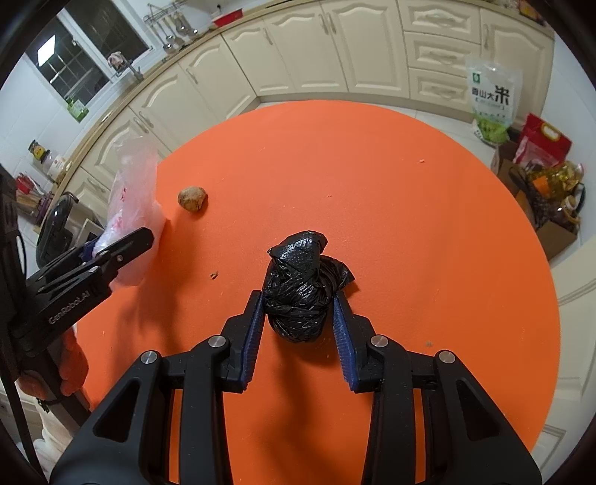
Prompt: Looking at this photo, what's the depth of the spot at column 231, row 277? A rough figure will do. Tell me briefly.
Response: Roughly 0.16 m from the viewpoint.

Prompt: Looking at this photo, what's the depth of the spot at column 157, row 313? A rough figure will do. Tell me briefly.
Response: Roughly 0.18 m from the viewpoint.

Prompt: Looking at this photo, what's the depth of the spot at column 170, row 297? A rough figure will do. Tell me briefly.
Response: Roughly 0.18 m from the viewpoint.

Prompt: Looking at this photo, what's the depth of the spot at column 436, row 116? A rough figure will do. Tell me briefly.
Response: Roughly 1.05 m from the viewpoint.

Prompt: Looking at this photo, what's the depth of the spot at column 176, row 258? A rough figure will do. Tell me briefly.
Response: Roughly 0.20 m from the viewpoint.

